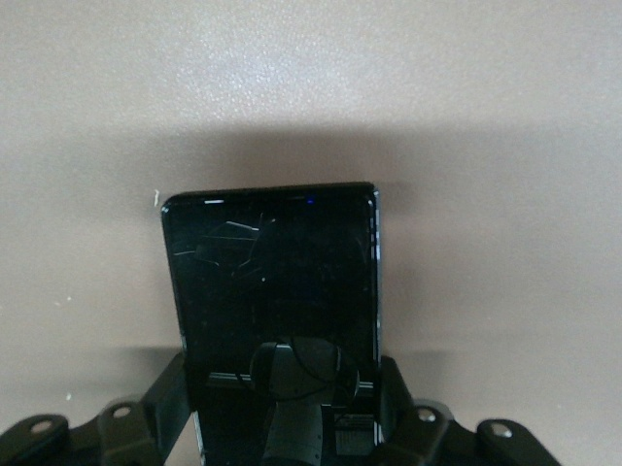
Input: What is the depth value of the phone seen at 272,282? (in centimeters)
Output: Roughly 12.4 cm.
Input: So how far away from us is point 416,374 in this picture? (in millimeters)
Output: It's about 148 mm away.
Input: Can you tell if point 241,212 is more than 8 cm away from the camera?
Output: Yes
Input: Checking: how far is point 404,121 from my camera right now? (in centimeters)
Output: The depth is 12.2 cm.
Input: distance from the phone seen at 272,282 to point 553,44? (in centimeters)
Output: About 11.6 cm.
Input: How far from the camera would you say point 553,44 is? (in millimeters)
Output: Roughly 116 mm.
